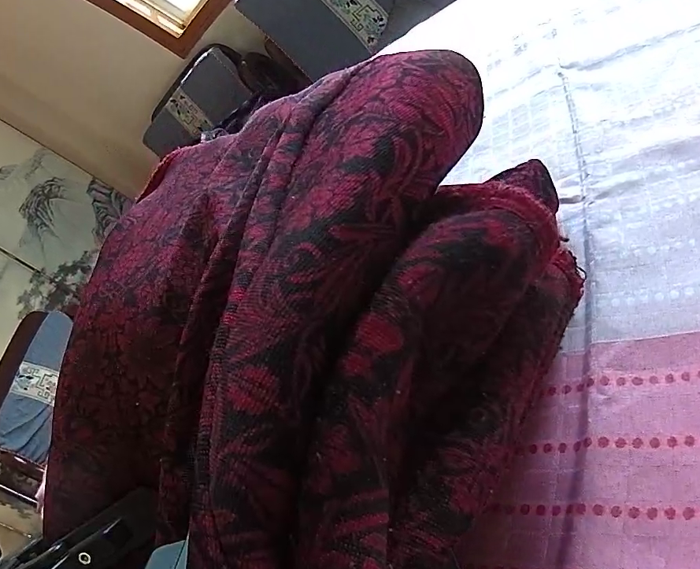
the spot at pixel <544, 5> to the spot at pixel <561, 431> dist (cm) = 34.3
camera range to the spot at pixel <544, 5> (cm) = 32.5
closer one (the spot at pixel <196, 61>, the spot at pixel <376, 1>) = spot at pixel <376, 1>
